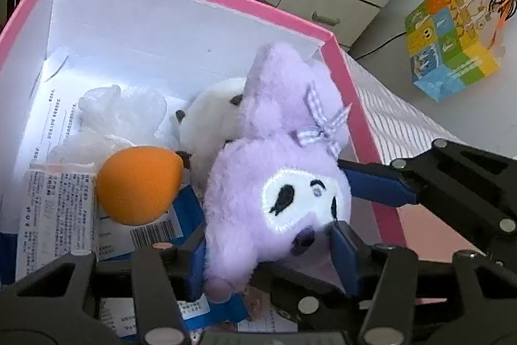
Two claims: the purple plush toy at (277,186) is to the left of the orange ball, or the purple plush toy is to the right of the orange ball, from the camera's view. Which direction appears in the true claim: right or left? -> right
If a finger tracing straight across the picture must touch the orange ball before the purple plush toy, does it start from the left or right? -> left
